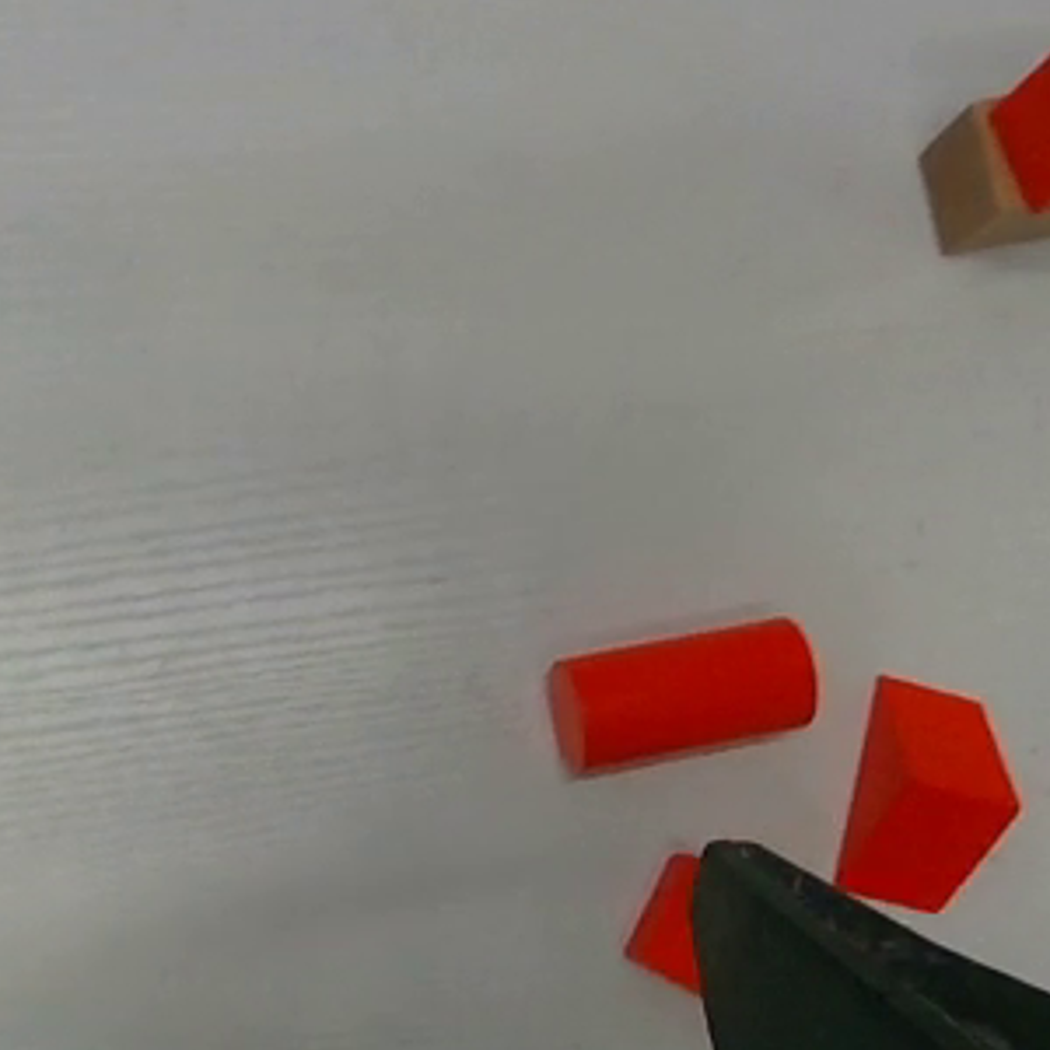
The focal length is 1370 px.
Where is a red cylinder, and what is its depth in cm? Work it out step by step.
Pixel: (663, 698)
Edge pixels: (555, 721), (812, 667)
Size in pixels = sqrt((812 - 555)^2 + (721 - 667)^2) = 263 px
Real size ≈ 5.3 cm
Depth = focal length * real size / size in pixels = 1370 * 5.3 / 263 = 27.6 cm
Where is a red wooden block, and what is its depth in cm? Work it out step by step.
Pixel: (936, 803)
Edge pixels: (912, 908), (959, 696)
Size in pixels = sqrt((959 - 912)^2 + (908 - 696)^2) = 217 px
Real size ≈ 4.7 cm
Depth = focal length * real size / size in pixels = 1370 * 4.7 / 217 = 29.7 cm
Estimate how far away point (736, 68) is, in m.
0.306
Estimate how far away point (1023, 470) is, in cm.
30.5
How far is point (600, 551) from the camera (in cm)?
29.6
